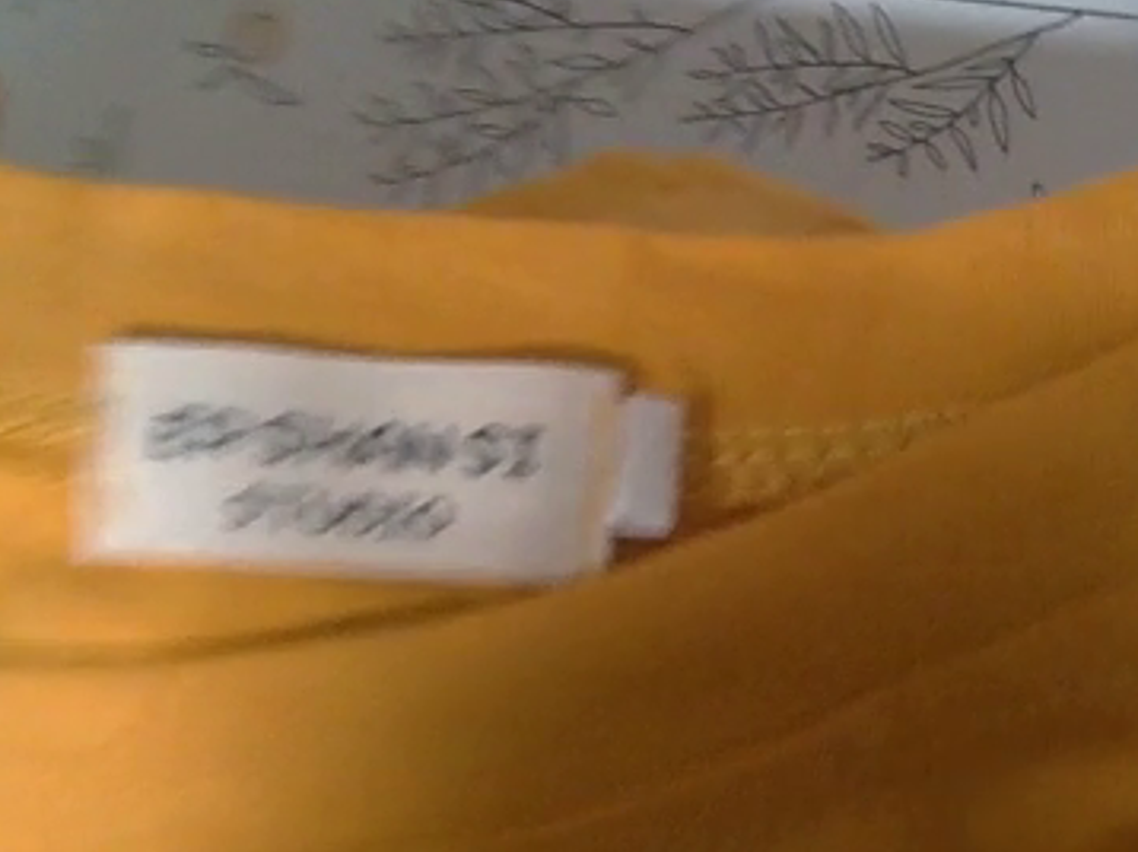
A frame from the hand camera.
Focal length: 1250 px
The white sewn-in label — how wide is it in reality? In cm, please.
Somewhere near 1.8 cm.

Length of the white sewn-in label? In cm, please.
My estimate is 4.4 cm.

